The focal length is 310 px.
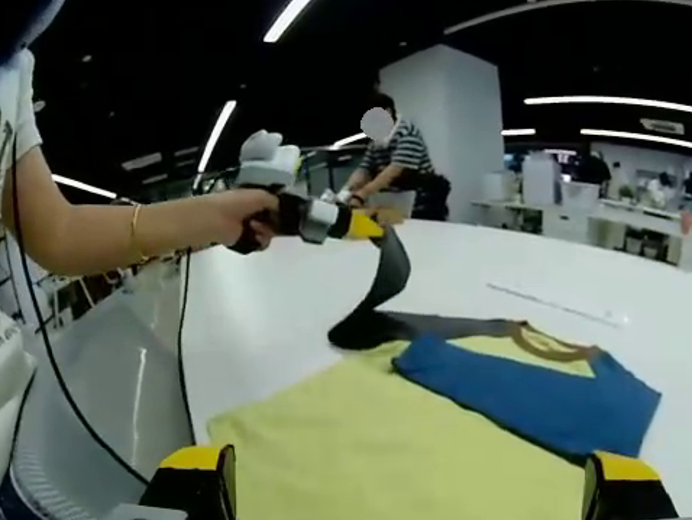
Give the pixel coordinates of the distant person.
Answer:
(395,155)

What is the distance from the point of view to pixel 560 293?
49.0 cm

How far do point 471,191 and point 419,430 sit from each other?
10.183ft

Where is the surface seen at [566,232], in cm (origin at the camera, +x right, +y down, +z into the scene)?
(167.8, -28.3, 194.1)

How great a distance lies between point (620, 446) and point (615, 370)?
5.18 inches

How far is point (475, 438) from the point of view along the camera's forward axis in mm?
217

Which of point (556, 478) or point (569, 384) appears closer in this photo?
point (556, 478)

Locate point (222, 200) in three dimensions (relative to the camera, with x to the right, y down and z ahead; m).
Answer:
(-0.132, -0.066, 0.304)

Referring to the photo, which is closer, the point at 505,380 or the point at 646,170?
the point at 505,380

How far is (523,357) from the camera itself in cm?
31.4

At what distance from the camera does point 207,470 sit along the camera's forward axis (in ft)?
0.240

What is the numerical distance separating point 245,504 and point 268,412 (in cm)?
12.1

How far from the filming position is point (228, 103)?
12.412 ft

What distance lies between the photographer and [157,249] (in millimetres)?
284

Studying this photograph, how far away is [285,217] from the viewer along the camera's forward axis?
0.332 meters

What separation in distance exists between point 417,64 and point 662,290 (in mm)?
3495

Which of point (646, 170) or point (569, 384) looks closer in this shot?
point (569, 384)

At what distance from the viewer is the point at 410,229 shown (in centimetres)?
129.4
